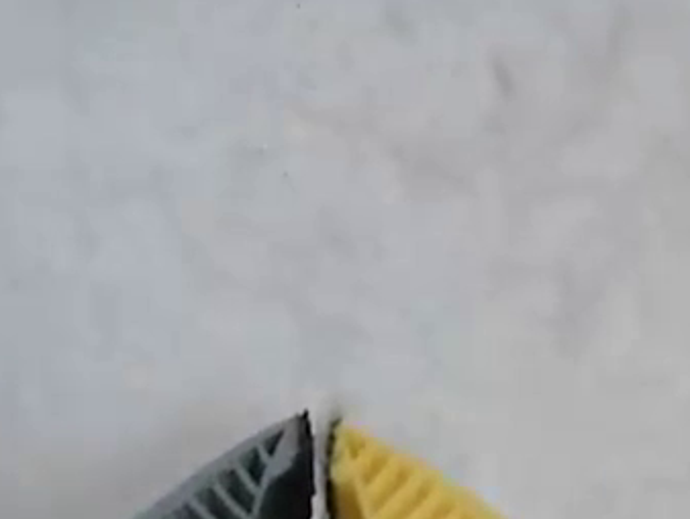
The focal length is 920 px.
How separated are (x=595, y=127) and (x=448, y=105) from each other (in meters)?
0.028

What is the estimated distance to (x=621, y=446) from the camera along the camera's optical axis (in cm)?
15.0

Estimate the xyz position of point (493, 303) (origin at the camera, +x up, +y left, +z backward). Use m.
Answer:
(-0.008, -0.026, -0.163)

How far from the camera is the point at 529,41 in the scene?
0.587 feet

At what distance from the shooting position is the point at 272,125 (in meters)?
0.186

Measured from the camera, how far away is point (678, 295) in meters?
0.156

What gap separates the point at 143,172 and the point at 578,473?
0.339 ft

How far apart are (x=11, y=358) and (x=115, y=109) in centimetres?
5.5

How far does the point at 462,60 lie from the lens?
18.1cm

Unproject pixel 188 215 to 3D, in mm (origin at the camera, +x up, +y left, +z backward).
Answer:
(9, 31, -184)

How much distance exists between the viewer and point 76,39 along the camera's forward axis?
205mm

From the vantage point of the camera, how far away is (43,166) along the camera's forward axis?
196 millimetres

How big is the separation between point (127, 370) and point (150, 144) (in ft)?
0.156

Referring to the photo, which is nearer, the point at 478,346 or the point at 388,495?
the point at 388,495

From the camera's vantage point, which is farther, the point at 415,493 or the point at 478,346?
the point at 478,346

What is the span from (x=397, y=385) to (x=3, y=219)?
9.1 cm

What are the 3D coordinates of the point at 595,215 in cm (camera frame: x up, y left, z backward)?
(0.8, -4.5, -16.4)

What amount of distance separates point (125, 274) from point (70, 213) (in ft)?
0.064

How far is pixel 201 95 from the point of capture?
193 mm

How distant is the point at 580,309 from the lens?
0.159 meters

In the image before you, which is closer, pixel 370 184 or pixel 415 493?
pixel 415 493
